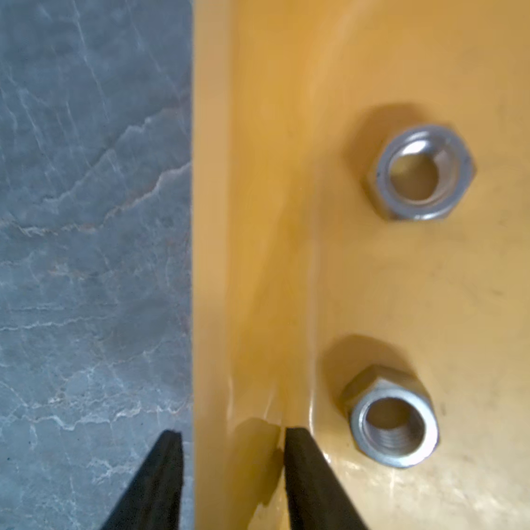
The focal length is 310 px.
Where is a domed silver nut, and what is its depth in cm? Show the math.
Position in the image: (387, 398)
Endpoints: (350, 427), (432, 405)
Size in pixels = sqrt((432 - 350)^2 + (427 - 405)^2) = 85 px
Physical size: about 2.5 cm
Depth = focal length * physical size / size in pixels = 310 * 2.5 / 85 = 9.1 cm
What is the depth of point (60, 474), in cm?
14.5
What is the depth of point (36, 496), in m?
0.150
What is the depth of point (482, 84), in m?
0.094
